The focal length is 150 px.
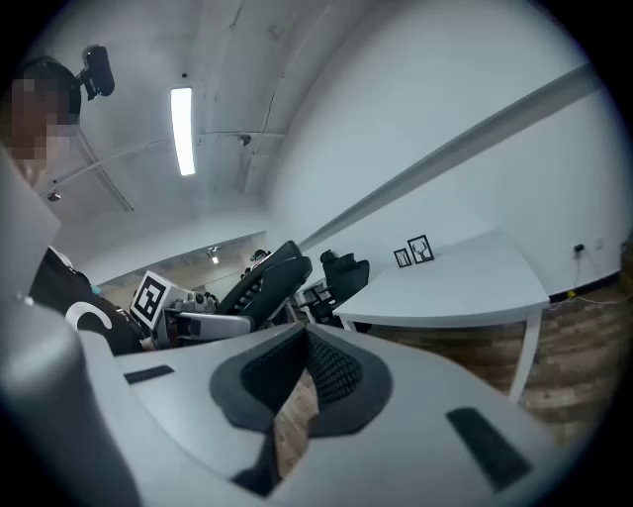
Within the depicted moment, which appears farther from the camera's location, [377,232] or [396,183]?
[377,232]

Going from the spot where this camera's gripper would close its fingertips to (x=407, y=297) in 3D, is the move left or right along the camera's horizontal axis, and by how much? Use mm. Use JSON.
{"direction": "right", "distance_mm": 464}

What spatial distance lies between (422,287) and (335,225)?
1423 millimetres

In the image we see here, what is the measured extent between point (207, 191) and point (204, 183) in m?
0.27

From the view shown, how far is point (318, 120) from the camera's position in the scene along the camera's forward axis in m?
1.39

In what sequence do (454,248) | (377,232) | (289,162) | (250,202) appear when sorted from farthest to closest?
(250,202) → (289,162) → (377,232) → (454,248)

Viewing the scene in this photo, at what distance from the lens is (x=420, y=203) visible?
1.08 m

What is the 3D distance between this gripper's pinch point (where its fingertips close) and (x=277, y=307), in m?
0.09

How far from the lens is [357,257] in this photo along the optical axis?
183.1cm

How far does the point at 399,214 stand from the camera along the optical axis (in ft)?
4.17

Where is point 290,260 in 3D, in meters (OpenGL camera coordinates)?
(-0.032, -0.011, -0.192)

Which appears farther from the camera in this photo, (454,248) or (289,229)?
(289,229)

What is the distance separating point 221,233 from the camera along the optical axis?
2.56m

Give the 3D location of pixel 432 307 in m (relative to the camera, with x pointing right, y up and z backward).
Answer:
(0.459, -0.216, -0.477)

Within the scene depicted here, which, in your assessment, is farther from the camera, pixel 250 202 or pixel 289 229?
pixel 250 202

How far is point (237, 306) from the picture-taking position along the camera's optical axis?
6.95 inches

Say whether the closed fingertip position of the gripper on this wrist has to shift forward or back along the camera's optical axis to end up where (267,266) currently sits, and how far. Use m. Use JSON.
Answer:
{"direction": "forward", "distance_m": 0.083}

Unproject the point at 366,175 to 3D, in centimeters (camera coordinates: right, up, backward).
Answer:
(47.3, 70.6, -125.2)

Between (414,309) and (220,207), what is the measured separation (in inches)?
131.67

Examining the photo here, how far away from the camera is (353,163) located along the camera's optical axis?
1304mm

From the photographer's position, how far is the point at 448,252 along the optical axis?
2.865 feet

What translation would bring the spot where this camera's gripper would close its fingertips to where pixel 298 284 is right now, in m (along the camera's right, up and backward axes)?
(-0.015, 0.011, -0.082)

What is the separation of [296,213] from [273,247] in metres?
1.07

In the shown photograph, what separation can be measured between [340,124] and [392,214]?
105.2 centimetres

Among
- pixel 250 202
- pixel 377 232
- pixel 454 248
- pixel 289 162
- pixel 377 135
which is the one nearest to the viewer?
pixel 454 248

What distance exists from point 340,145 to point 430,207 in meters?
1.05

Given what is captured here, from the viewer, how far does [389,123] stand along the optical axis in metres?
0.91
